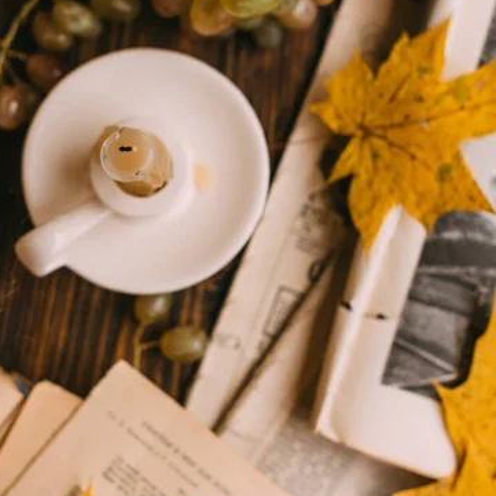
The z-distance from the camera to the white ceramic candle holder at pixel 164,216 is 57cm.
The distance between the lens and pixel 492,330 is 57cm.
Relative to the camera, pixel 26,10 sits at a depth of 61cm.
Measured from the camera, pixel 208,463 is 58cm away.
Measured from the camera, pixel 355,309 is 58cm away.
